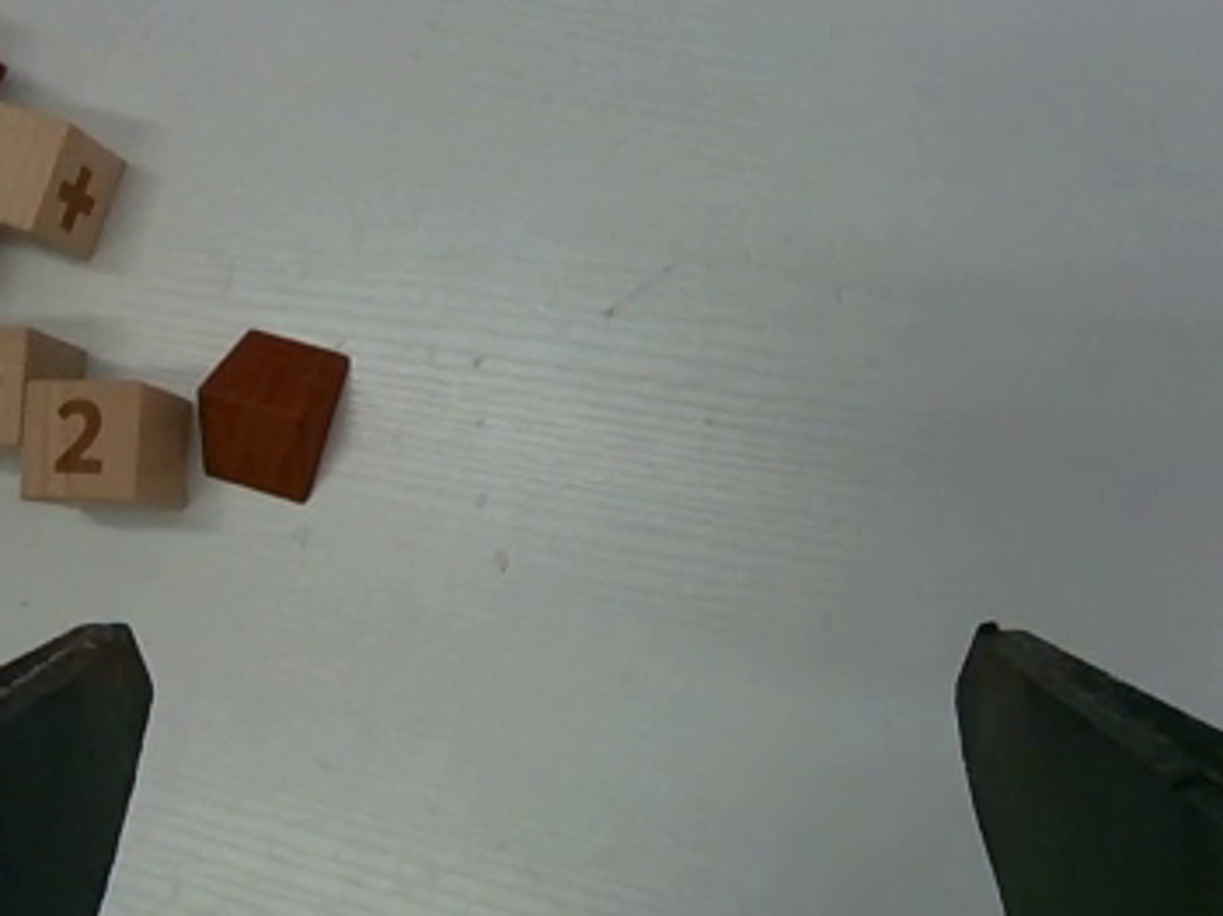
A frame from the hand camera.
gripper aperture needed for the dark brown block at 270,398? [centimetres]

A gripper closing on the dark brown block at 270,398 needs an opening of about 3.3cm.

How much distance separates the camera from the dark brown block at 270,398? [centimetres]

The dark brown block at 270,398 lies at roughly 33.7cm from the camera.

